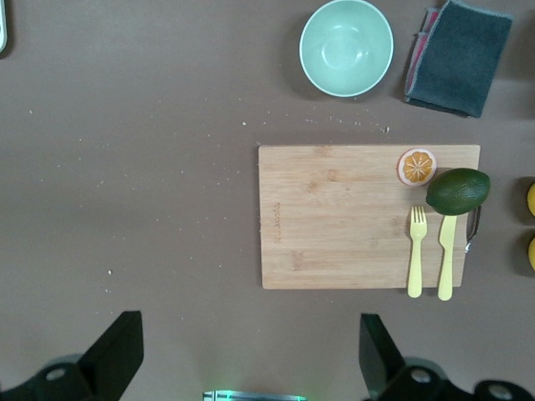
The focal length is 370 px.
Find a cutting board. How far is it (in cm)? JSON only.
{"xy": [335, 201], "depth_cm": 56.7}
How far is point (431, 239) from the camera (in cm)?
58.2
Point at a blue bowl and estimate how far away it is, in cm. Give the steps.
Position in the image: (347, 36)
Endpoints: (312, 82), (380, 13)
Span in the image = √((380 − 312)² + (82 − 13)²) = 97 px
True span ≈ 11.9 cm
Distance = focal length × true span ÷ span in the image = 370 × 11.9 ÷ 97 = 45.4 cm
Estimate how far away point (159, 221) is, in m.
0.60
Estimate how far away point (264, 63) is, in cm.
52.7
